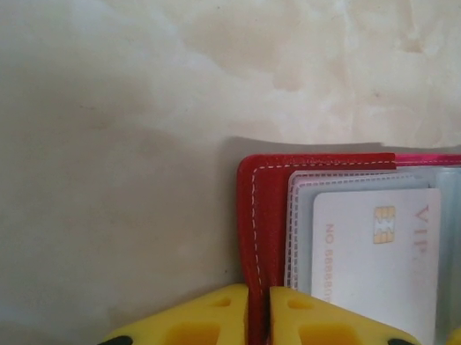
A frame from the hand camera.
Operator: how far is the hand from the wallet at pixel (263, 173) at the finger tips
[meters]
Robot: Approximately 0.035 meters.
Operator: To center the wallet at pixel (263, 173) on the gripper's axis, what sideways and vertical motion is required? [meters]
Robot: Right: 0.001 meters / up: 0.034 meters.
